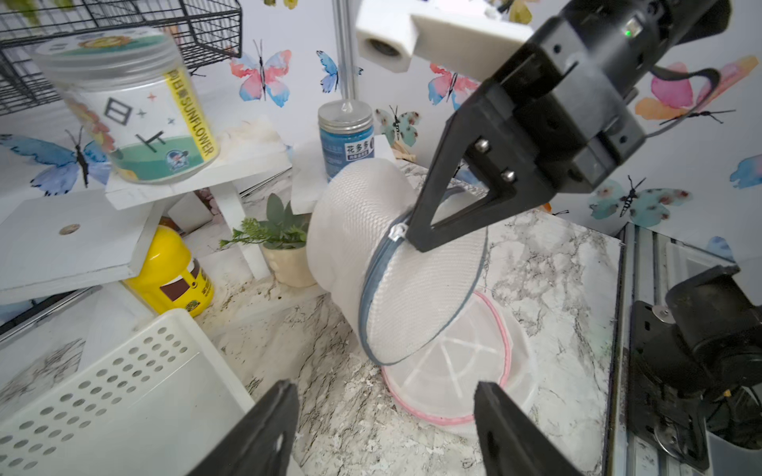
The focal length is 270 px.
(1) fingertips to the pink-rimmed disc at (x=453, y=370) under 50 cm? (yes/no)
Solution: Yes.
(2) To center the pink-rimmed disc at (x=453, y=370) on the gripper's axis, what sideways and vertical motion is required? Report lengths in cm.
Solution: Right: 7.9 cm / down: 17.0 cm.
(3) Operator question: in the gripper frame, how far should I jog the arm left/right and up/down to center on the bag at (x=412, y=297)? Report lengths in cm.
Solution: Right: 2.0 cm / down: 3.1 cm.
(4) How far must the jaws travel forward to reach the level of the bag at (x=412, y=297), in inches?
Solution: Approximately 3.6 in.
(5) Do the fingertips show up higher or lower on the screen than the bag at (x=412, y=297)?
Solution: Lower.
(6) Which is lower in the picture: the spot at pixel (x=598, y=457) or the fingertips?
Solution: The spot at pixel (x=598, y=457).
